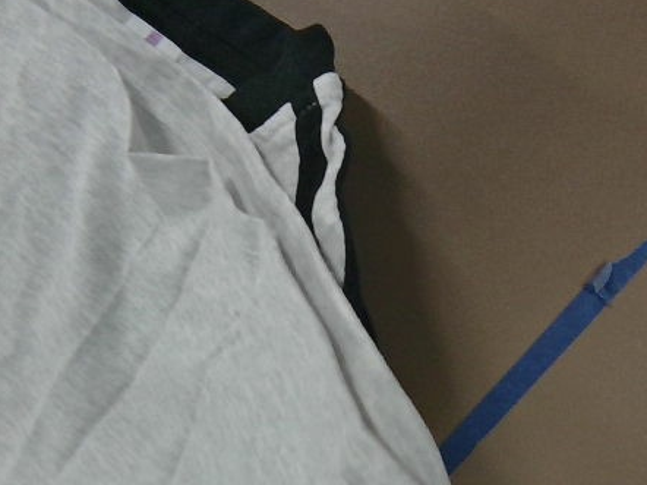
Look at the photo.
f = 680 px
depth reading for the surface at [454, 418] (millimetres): 249
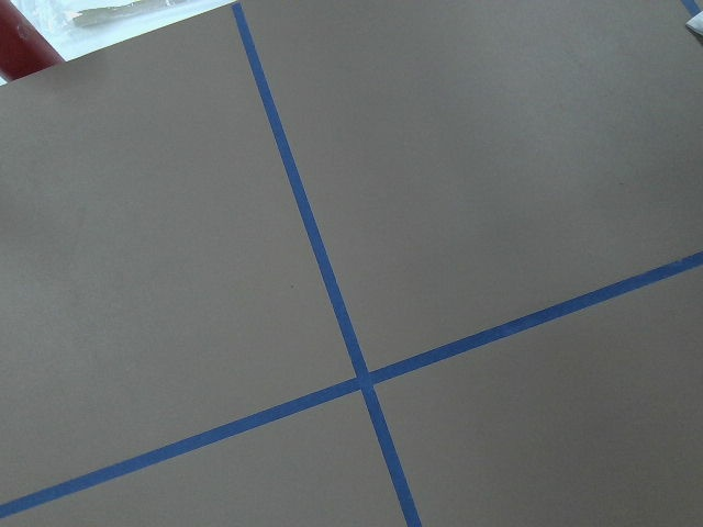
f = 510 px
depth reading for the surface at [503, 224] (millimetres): 428
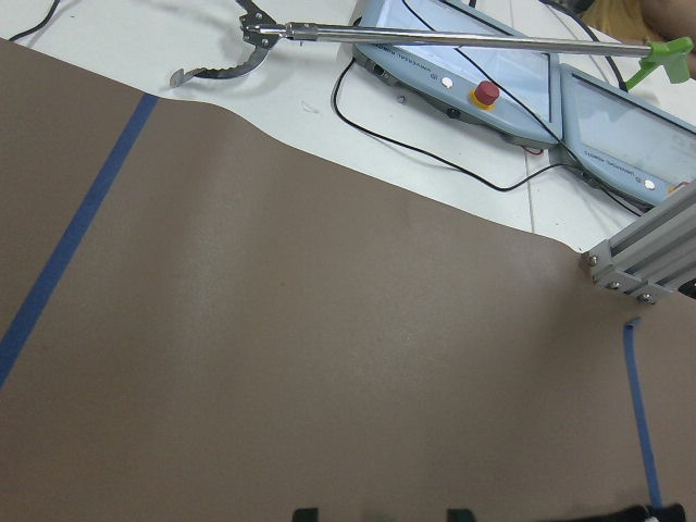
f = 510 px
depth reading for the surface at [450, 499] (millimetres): 284
